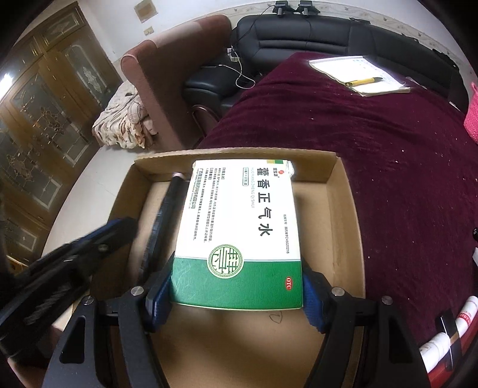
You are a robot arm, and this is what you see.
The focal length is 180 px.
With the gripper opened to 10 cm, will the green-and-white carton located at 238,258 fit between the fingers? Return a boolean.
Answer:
True
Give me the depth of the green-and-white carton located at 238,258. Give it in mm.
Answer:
89 mm
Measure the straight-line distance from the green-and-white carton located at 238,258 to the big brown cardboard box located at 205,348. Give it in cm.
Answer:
8.9 cm
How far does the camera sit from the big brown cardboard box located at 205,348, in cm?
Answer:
10.8 cm
